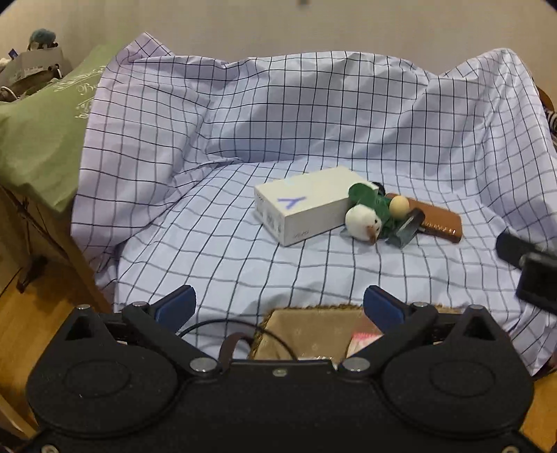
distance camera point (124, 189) 13.7 inches
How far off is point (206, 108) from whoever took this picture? 22.2 inches
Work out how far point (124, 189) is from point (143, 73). 13.0 inches
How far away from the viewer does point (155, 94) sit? 17.7 inches
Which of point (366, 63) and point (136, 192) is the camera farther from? Point (366, 63)
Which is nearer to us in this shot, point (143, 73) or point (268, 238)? Point (268, 238)
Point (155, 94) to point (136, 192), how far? 9.7 inches
